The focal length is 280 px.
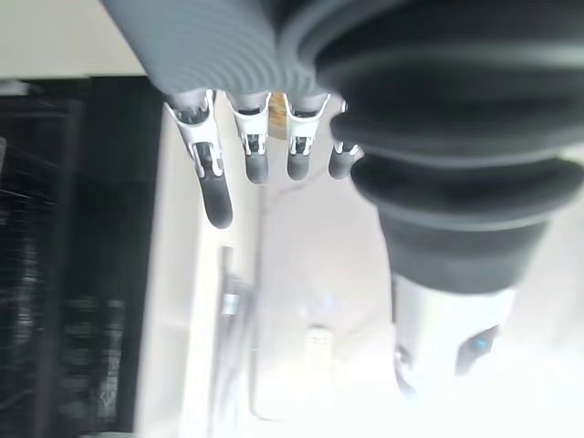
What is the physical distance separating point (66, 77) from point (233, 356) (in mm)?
381

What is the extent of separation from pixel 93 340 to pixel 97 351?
0.45 inches

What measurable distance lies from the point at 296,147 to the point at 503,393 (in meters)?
1.00

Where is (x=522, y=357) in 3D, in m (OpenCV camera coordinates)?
(0.643, 0.349, 0.793)

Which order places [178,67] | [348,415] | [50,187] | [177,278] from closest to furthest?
[178,67], [177,278], [50,187], [348,415]

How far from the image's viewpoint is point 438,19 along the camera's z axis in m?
0.04

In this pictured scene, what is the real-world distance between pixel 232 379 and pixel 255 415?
485 mm

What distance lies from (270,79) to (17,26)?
43.5 centimetres

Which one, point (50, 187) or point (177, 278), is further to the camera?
point (50, 187)

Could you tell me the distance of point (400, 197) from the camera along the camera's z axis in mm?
60

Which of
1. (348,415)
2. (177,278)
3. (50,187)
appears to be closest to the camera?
(177,278)

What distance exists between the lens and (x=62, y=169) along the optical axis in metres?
0.30

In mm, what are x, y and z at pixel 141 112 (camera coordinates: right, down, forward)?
(-164, -130, 302)

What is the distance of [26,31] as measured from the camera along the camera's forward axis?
0.31 m

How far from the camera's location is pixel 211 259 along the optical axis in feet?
0.95

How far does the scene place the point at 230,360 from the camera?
367mm

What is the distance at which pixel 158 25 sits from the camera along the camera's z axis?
0.06 meters

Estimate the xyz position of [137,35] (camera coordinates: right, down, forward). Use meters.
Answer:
(-0.036, -0.046, 0.065)

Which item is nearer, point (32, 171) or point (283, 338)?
point (32, 171)

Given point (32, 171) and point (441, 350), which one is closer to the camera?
point (441, 350)

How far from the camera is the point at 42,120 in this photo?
0.30 metres

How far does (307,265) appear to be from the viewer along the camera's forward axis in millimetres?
805

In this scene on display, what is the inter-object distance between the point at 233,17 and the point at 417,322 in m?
0.08
